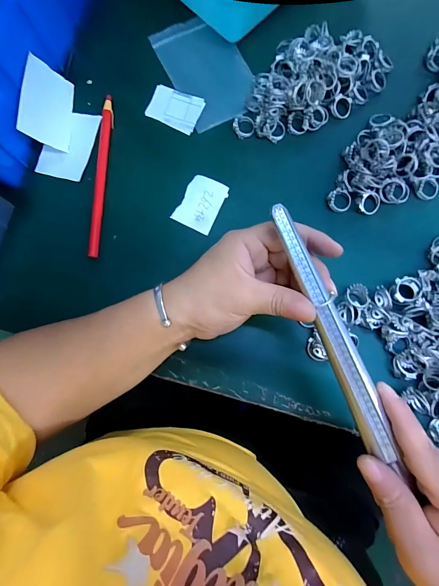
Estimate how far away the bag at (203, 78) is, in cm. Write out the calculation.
Opposite edges: (182, 23), (233, 118)
Real span across the view ≈ 11.2 cm
Span in pixels = √((233 - 182)² + (118 - 23)²) = 108 px
Focal length ≈ 300 px
Depth = focal length · real span / span in pixels = 300 · 11.2 / 108 = 31.1 cm
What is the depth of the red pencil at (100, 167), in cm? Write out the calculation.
Opposite edges: (110, 96), (92, 259)
Real span across the view ≈ 16.1 cm
Span in pixels = √((110 - 92)² + (259 - 96)²) = 164 px
Depth = focal length · real span / span in pixels = 300 · 16.1 / 164 = 29.5 cm
